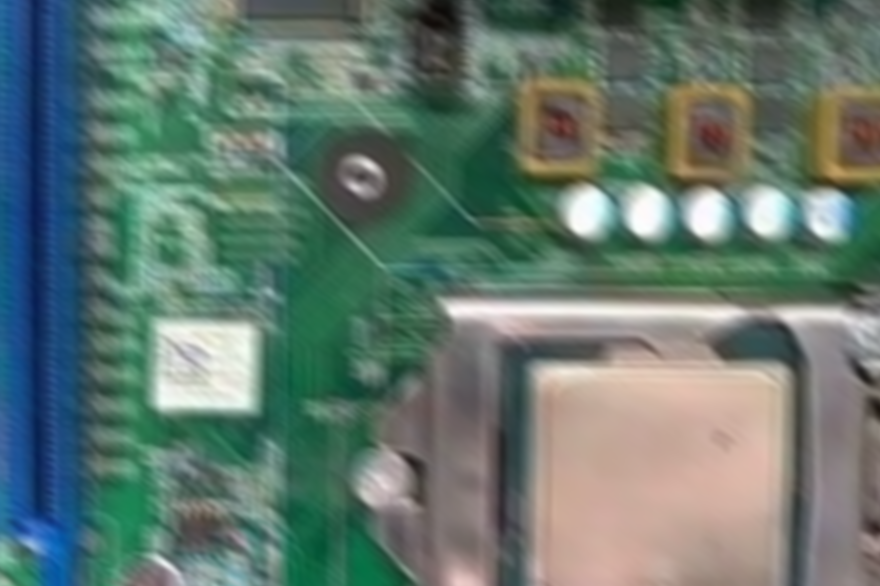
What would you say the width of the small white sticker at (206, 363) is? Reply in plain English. The small white sticker at (206, 363) measures 13 mm across.
